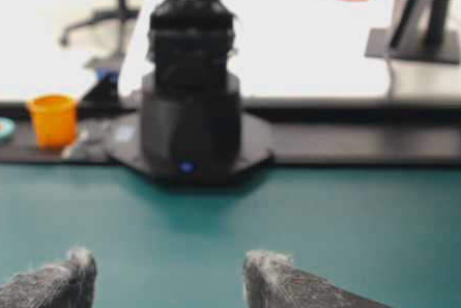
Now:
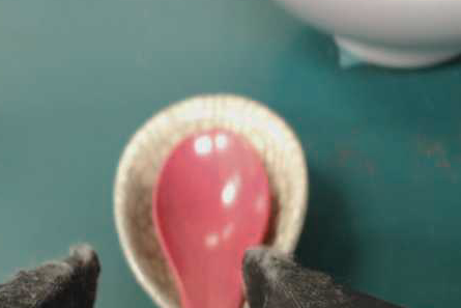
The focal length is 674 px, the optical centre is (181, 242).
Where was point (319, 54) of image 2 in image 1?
out of view
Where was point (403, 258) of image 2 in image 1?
out of view
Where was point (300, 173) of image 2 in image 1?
out of view
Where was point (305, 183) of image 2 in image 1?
out of view
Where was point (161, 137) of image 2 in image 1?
out of view
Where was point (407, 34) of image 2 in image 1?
out of view
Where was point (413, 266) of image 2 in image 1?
out of view
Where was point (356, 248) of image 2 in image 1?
out of view
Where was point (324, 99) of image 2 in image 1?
out of view
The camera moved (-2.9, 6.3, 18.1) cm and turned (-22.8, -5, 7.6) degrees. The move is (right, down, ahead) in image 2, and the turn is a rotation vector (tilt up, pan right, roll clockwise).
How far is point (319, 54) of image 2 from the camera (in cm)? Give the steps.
In image 1: out of view, so can't triangulate
Depth ≈ 28.0 cm
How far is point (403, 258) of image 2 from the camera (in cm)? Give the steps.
In image 1: out of view, so can't triangulate
Depth ≈ 22.3 cm
